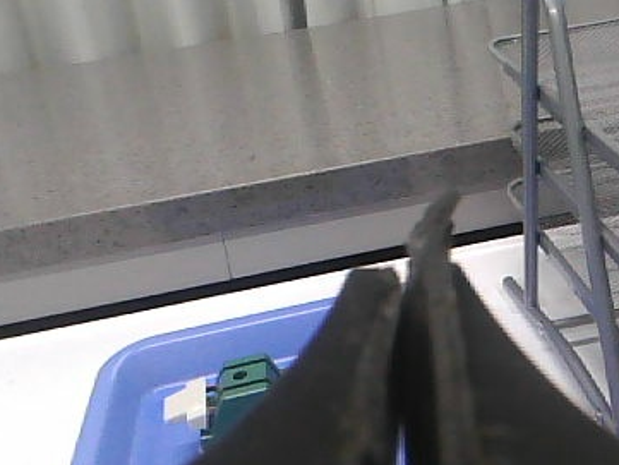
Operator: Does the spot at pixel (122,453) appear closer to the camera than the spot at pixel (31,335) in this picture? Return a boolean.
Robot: true
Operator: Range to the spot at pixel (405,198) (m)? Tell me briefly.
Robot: In this image, the depth of the spot at pixel (405,198) is roughly 0.725 m.
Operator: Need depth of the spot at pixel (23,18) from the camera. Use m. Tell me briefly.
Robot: The spot at pixel (23,18) has a depth from the camera of 1.237 m.
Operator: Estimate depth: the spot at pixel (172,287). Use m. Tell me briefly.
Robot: Relative to the camera, the spot at pixel (172,287) sits at a depth of 0.756 m.
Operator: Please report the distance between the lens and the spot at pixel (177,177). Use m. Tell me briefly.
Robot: The range from the camera to the spot at pixel (177,177) is 0.746 m.
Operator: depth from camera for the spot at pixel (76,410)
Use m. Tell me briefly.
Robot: Looking through the camera, the spot at pixel (76,410) is about 0.637 m away.
